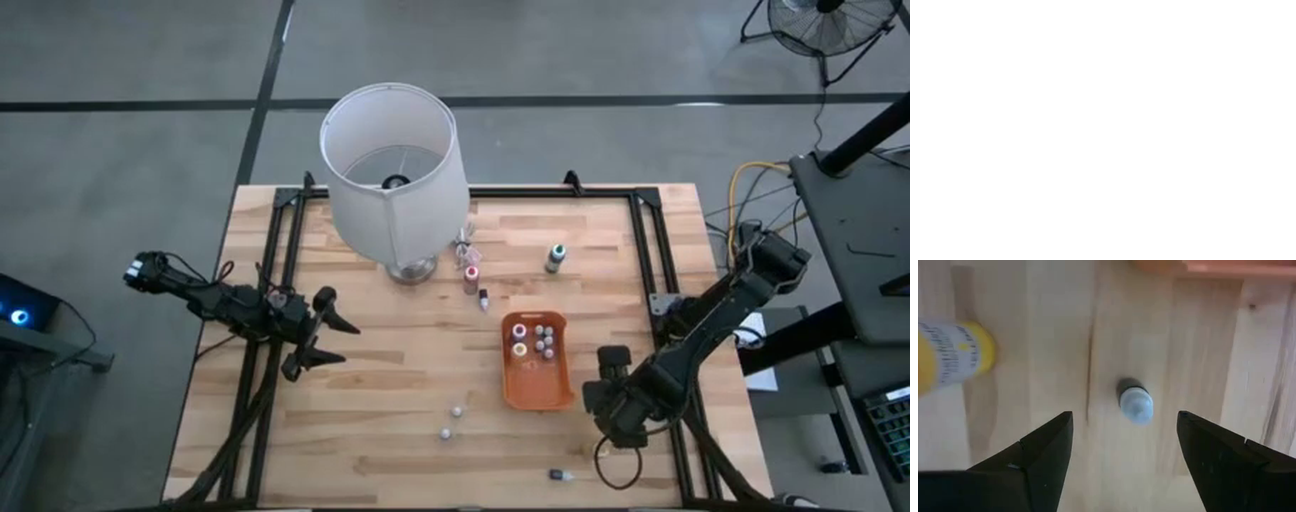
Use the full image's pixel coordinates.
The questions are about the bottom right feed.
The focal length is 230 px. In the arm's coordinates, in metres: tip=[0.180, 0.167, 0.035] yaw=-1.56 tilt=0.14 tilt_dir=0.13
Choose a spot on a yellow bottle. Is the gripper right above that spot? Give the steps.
Yellow bottle: at (935, 354)
Spot straight below the gripper: (1128, 410)
Offset right in the picture ≈ -0.080 m
Offset up in the picture ≈ 0.034 m
Picture right, in the arm's axes = (cos(yaw), sin(yaw)) = (cos(-1.56), sin(-1.56)) = (0.011, -1.000)
Picture up, in the arm's axes = (-sin(yaw), cos(yaw)) = (1.000, 0.011)
Move = offset right × picture right + offset up × picture up = -0.080 × (0.011, -1.000) + 0.034 × (1.000, 0.011) = (0.033, 0.080) m
Goal = tip + move = (0.180, 0.167) + (0.033, 0.080) = (0.213, 0.247) m
Length of the move = √(0.033² + 0.080²) = 0.087 m
Lined up (within 0.02 m)? 0.087 ≥ 0.02, so no
